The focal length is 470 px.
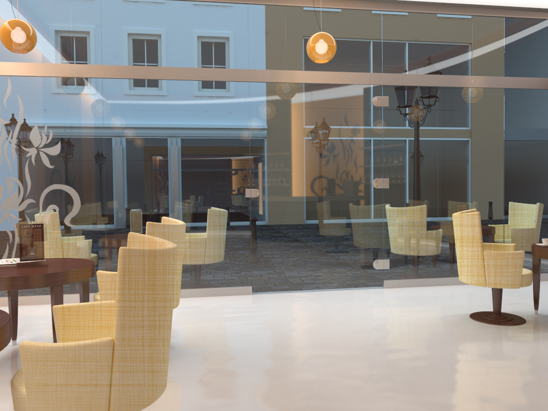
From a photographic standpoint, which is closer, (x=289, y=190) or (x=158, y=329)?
(x=158, y=329)

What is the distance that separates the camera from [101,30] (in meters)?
5.26

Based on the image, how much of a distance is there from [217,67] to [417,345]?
12.0 ft

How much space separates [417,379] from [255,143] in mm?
3332

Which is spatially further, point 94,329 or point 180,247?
point 180,247

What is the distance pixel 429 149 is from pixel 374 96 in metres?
0.96

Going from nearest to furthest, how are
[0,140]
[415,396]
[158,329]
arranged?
[158,329], [415,396], [0,140]

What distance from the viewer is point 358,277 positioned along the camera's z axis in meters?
5.82

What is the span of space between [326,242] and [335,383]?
2837mm

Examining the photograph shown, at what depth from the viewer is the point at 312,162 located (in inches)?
224

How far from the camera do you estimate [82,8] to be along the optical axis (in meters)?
5.22

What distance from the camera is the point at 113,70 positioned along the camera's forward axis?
528 centimetres

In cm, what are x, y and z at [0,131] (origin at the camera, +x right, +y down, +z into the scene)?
(-295, -80, 512)

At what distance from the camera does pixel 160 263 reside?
189 cm

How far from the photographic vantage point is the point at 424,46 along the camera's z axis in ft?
19.3

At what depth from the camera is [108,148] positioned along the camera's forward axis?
531cm

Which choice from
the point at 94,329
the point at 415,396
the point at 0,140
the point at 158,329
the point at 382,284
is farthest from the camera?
the point at 382,284

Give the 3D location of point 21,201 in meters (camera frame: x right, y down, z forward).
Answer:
(-2.75, -0.04, 5.17)

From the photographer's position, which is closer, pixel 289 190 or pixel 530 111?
pixel 289 190

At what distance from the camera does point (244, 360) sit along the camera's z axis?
342 centimetres

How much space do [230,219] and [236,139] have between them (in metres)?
0.93

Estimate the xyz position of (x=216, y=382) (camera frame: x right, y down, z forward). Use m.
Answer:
(-0.37, 1.13, 3.02)

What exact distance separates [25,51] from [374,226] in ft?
13.7
